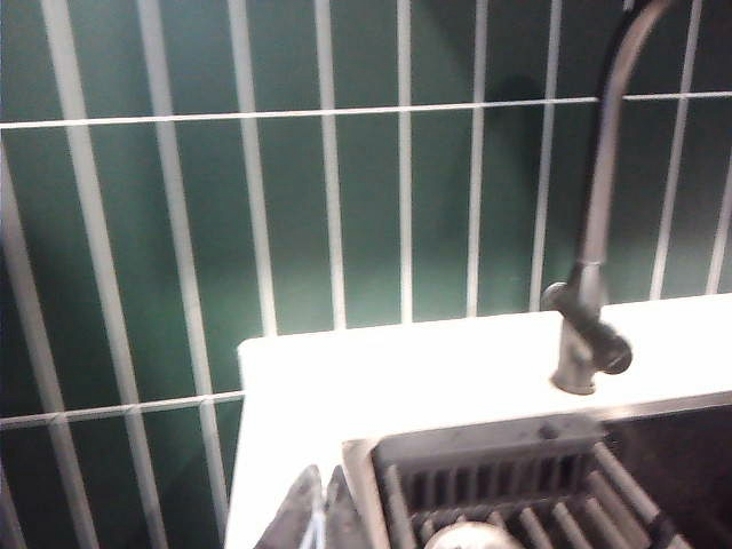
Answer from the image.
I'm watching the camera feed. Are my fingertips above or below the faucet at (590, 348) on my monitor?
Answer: below
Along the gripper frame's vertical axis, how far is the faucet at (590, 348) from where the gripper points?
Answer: 21.6cm down
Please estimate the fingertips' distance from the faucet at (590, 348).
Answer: ~44.5cm
